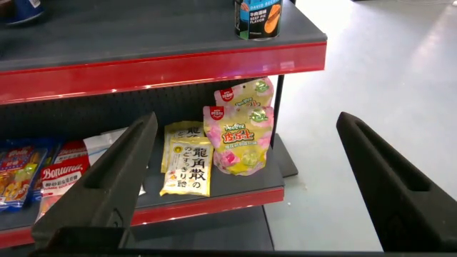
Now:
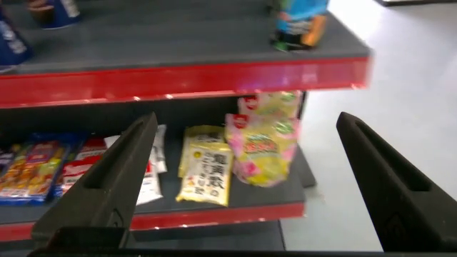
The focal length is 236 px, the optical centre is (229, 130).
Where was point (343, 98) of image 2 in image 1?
[319, 89]
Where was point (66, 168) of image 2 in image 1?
[44, 172]
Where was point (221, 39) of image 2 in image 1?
[189, 31]
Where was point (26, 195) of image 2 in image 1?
[3, 202]
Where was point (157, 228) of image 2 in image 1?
[145, 223]
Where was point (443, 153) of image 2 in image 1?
[412, 136]
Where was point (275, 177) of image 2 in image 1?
[254, 165]
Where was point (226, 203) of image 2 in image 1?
[207, 194]
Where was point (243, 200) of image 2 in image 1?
[224, 190]
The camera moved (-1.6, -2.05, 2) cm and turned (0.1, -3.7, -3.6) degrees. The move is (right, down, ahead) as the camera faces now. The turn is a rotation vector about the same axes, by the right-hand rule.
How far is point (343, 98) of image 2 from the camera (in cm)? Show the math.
Same point in image 1: (319, 89)
Lens distortion: small
Without the rotation = (319, 89) rotated by (-0.1, 3.7, 3.6) degrees = (339, 95)
Disparity in x = 339 - 343 = -4 px, too small to triangulate
Depth by eye ≈ 167.1 cm
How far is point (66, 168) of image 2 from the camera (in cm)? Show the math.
Same point in image 1: (44, 172)
Lens distortion: small
Without the rotation = (44, 172) rotated by (-0.1, 3.7, 3.6) degrees = (65, 160)
Disparity in y = 160 - 168 = -8 px, too small to triangulate
Depth by eye ≈ 65.9 cm
